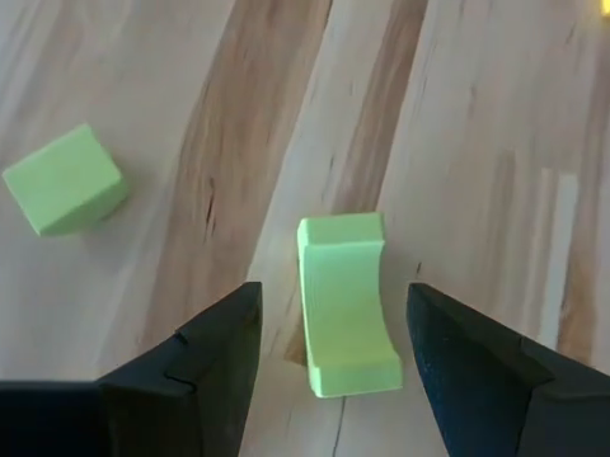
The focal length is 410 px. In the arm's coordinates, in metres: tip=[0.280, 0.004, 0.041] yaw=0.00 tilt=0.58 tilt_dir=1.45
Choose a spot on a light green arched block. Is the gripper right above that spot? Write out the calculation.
Light green arched block: at (342, 305)
Spot straight below the gripper: (325, 310)
Offset right in the picture ≈ 0.006 m
Offset up in the picture ≈ 0.002 m
Picture right, in the arm's axes = (cos(yaw), sin(yaw)) = (cos(0.00), sin(0.00)) = (1.000, 0.000)
Picture up, in the arm's axes = (-sin(yaw), cos(yaw)) = (0.000, 1.000)
Move = offset right × picture right + offset up × picture up = 0.006 × (1.000, 0.000) + 0.002 × (0.000, 1.000) = (0.006, 0.002) m
Goal = tip + move = (0.280, 0.004) + (0.006, 0.002) = (0.286, 0.006) m
Length of the move = √(0.006² + 0.002²) = 0.006 m
Lined up (within 0.02 m)? 0.006 < 0.02, so yes
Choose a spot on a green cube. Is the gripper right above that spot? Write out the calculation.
Green cube: at (64, 180)
Spot straight below the gripper: (325, 310)
Offset right in the picture ≈ -0.097 m
Offset up in the picture ≈ 0.048 m
Picture right, in the arm's axes = (cos(yaw), sin(yaw)) = (cos(0.00), sin(0.00)) = (1.000, 0.000)
Picture up, in the arm's axes = (-sin(yaw), cos(yaw)) = (0.000, 1.000)
Move = offset right × picture right + offset up × picture up = -0.097 × (1.000, 0.000) + 0.048 × (0.000, 1.000) = (-0.097, 0.048) m
Goal = tip + move = (0.280, 0.004) + (-0.097, 0.048) = (0.183, 0.052) m
Length of the move = √((-0.097)² + 0.048²) = 0.108 m
Lined up (within 0.02 m)? 0.108 ≥ 0.02, so no
